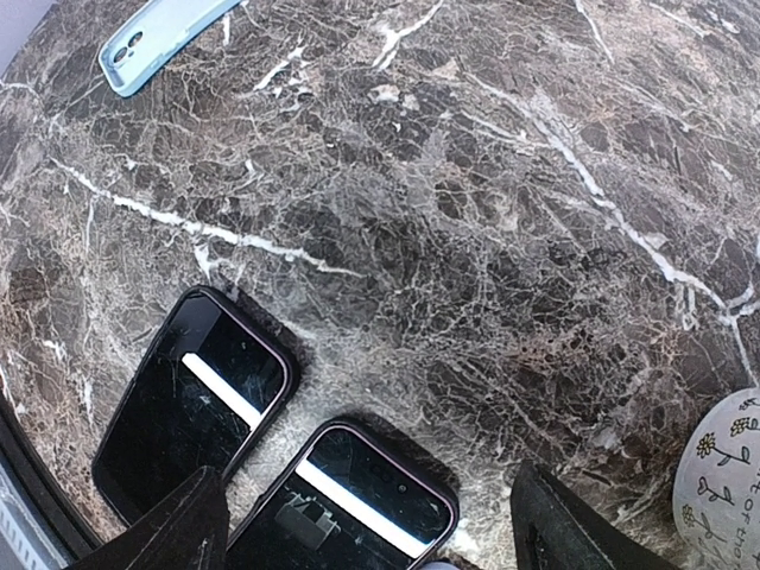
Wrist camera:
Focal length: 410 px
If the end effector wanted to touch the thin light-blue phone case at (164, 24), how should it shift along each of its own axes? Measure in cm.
15.7 centimetres to the left, 16.4 centimetres up, 23.9 centimetres forward
